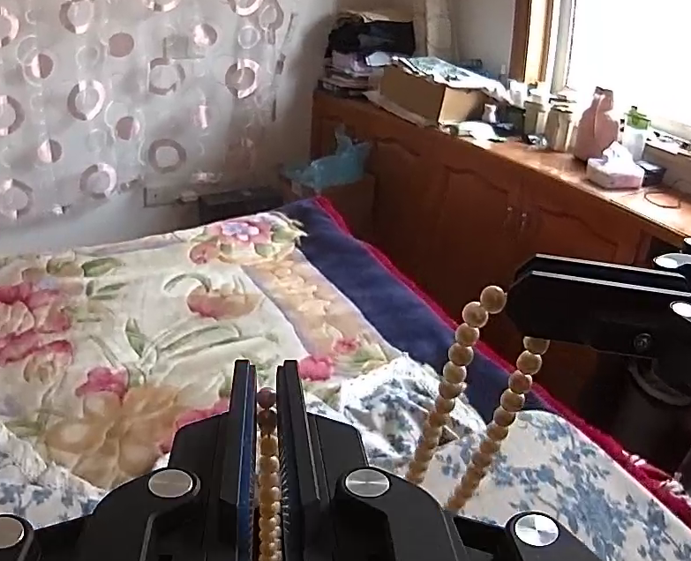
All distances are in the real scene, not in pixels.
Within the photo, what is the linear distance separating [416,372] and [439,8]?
63.03 inches

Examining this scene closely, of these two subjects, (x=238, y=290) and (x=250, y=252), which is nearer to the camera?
(x=238, y=290)

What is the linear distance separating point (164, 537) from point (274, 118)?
2.251 meters

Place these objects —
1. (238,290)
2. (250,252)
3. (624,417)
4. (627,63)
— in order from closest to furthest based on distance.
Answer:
1. (238,290)
2. (250,252)
3. (624,417)
4. (627,63)

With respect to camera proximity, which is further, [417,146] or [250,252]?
[417,146]

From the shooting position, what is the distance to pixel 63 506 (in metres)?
0.587

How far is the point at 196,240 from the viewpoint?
4.490 feet

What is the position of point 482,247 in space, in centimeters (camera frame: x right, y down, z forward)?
(43.8, -10.0, 169.7)

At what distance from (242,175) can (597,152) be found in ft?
4.610

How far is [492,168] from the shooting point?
1594 millimetres

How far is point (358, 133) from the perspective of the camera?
2.077 meters

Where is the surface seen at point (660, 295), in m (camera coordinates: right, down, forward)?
(0.084, 0.005, 0.127)

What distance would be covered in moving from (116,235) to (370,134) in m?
1.090

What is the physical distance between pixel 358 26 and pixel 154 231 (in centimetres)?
119.1

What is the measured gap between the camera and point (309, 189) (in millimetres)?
1908

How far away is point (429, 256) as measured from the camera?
190.0cm

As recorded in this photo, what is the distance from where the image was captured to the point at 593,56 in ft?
5.791

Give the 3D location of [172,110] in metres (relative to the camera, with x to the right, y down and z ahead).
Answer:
(-0.655, -0.652, 1.937)

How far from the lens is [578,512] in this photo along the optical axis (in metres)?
0.412

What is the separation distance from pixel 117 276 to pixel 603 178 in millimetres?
1282

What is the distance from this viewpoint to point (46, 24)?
1519 millimetres

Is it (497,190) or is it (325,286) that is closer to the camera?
(325,286)

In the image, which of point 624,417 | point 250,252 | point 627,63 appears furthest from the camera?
point 627,63
